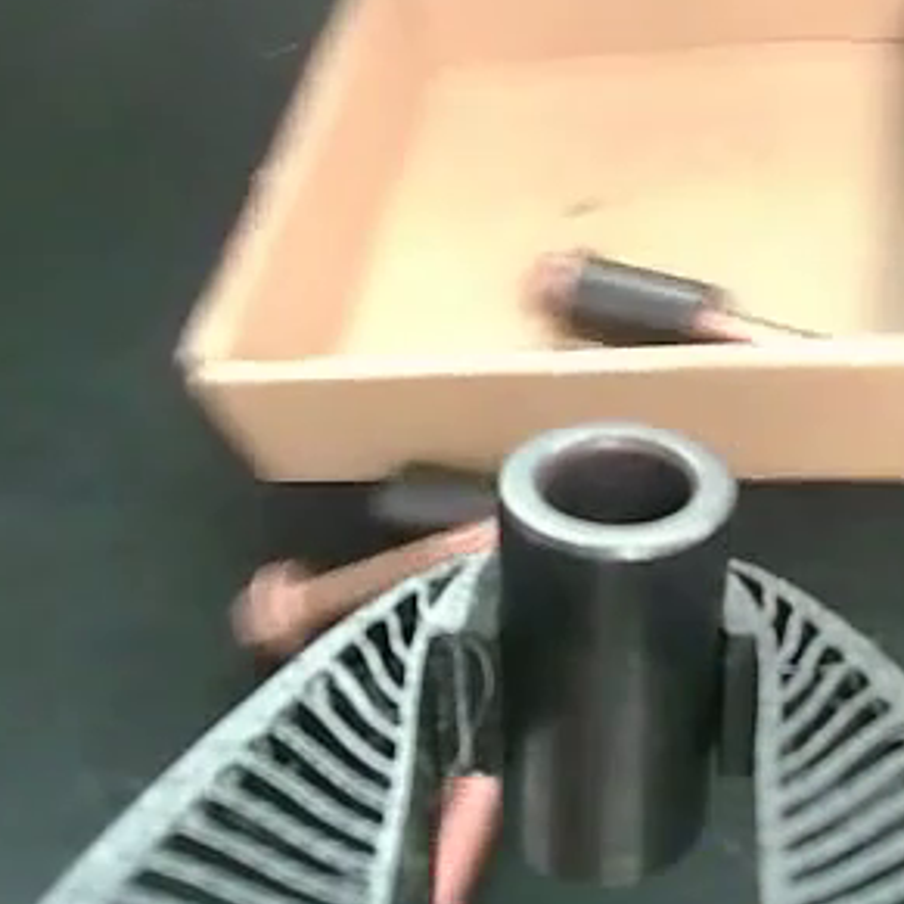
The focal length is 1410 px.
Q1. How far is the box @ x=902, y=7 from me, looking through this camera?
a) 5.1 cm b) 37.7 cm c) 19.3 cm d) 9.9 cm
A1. b)

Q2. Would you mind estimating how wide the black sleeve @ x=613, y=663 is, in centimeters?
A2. 1.9 cm

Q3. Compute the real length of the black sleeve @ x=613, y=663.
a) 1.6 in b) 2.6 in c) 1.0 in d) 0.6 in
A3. a)

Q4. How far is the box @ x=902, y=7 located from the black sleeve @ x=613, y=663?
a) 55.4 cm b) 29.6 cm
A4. b)

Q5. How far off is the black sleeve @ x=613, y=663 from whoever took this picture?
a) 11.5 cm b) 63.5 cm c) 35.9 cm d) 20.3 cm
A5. a)

